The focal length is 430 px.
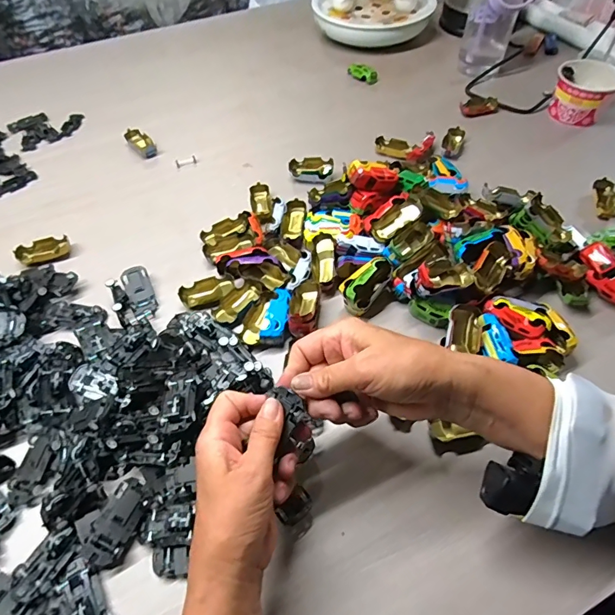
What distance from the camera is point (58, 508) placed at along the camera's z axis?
0.35 meters

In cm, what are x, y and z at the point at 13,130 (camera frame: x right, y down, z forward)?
(-49.6, -29.9, 71.8)

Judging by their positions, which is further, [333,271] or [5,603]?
[333,271]

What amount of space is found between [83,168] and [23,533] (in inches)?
20.31

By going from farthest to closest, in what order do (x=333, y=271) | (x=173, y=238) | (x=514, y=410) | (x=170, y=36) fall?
(x=170, y=36)
(x=173, y=238)
(x=333, y=271)
(x=514, y=410)

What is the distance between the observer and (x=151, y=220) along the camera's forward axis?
0.59 m

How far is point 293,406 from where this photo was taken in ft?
1.05

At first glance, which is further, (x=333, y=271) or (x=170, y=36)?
(x=170, y=36)

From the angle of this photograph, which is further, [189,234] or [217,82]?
[217,82]

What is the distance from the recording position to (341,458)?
0.39m

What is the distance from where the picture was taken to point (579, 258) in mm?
495

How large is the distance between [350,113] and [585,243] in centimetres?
44.5

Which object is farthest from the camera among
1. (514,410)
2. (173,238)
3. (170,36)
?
(170,36)

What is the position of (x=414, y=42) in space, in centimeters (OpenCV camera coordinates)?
(21.8, -54.4, 87.2)

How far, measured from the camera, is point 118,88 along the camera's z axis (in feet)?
2.70

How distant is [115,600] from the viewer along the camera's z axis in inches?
13.14

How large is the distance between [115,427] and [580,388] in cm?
37.7

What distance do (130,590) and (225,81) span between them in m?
0.85

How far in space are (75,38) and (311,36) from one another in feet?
4.95

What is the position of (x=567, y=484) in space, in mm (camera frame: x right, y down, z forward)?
(181, 123, 296)

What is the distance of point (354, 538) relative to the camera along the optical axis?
0.35m

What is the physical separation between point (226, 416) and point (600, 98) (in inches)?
27.74

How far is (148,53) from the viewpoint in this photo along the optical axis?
911 millimetres
